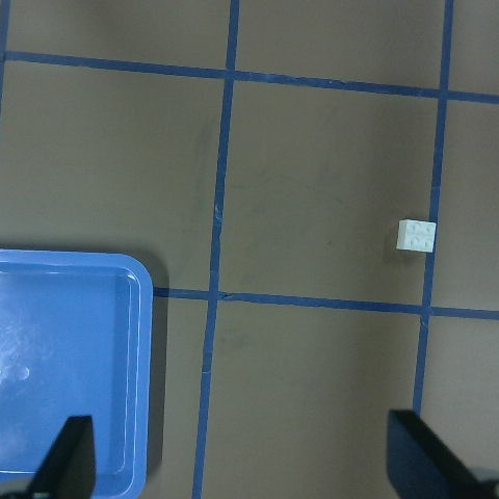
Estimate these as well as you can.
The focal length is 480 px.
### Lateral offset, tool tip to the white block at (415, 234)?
right 218 millimetres

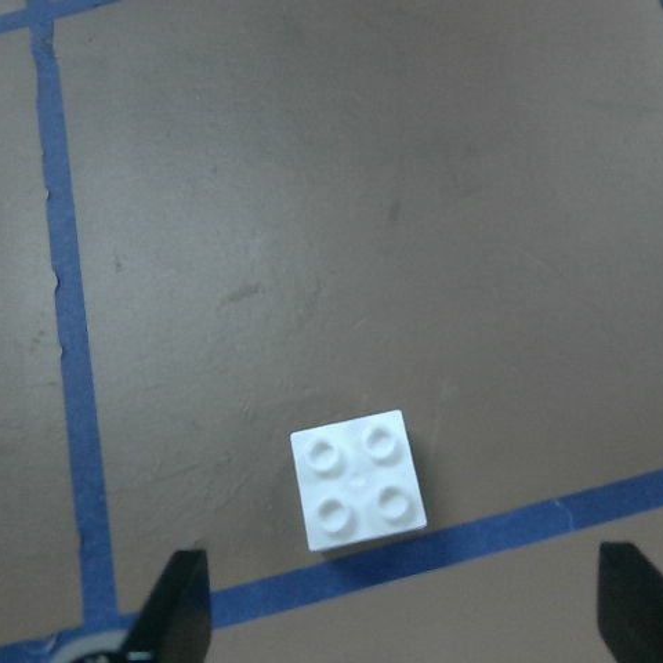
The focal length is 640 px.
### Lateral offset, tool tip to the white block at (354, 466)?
left 11 millimetres

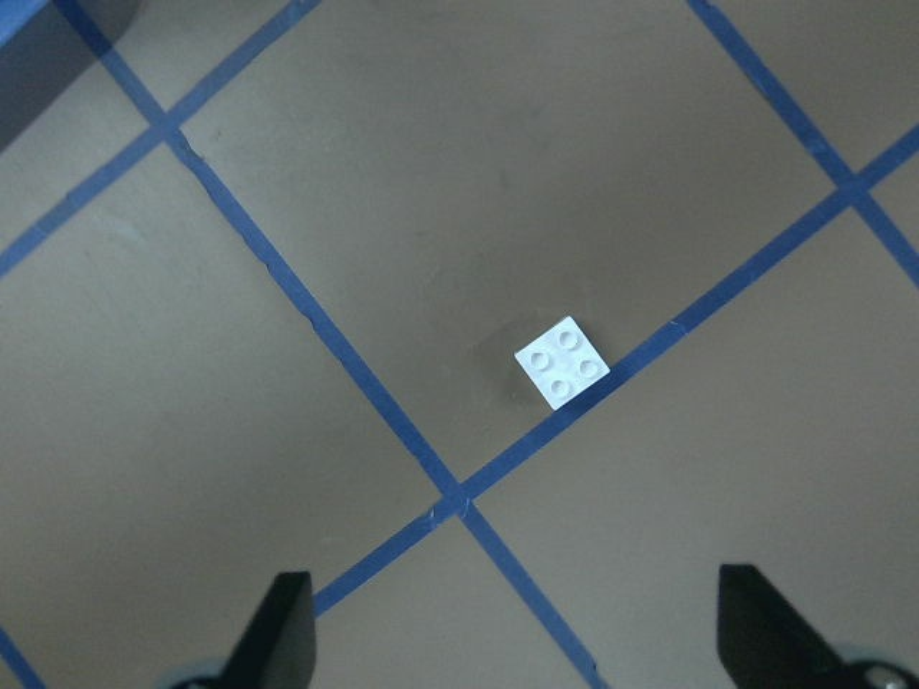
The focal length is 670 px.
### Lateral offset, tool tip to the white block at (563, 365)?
right 35 millimetres

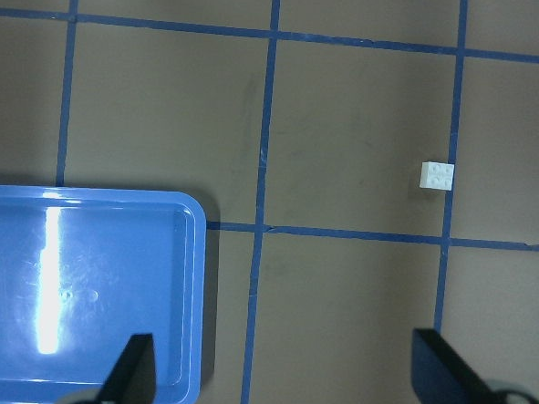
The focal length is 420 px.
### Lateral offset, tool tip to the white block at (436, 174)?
right 218 millimetres

